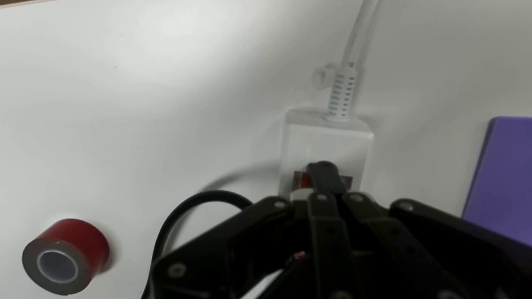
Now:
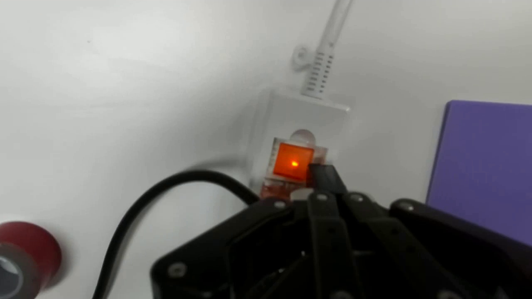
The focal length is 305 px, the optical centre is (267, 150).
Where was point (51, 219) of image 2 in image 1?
[98, 219]
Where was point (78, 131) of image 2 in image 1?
[112, 146]
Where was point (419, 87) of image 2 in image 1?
[458, 101]
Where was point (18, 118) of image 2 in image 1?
[65, 136]
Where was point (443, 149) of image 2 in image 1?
[485, 168]
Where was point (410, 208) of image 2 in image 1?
on the gripper
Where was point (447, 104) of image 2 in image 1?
[491, 120]
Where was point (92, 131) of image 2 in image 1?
[124, 147]
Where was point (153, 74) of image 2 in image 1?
[173, 95]
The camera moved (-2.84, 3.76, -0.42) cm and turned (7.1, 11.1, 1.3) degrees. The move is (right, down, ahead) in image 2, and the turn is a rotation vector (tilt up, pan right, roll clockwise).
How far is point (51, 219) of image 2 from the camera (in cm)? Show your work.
In image 1: (98, 219)
Lens distortion: small
Corrected for the turn = (98, 219) rotated by (-7.1, -11.1, -1.3) degrees = (3, 279)
Disparity in y = 279 − 219 = 60 px
Pixels from centre = 279 − 150 = 129 px
Depth = (focal length × move down − pixels from centre × move ahead) / disparity = (305 × 3.76 − 129 × (-0.42)) / 60 = (1146.8 − (-54.18)) / 60 = 1200.98 / 60 = 20.0 cm
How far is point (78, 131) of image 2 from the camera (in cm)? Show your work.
In image 1: (112, 146)
Lens distortion: small
Corrected for the turn = (112, 146) rotated by (-7.1, -11.1, -1.3) degrees = (27, 191)
Disparity in y = 191 − 131 = 60 px
Pixels from centre = 191 − 150 = 41 px
Depth = (focal length × move down − pixels from centre × move ahead) / disparity = (305 × 3.76 − 41 × (-0.42)) / 60 = (1146.8 − (-17.22)) / 60 = 1164.02 / 60 = 19.4 cm
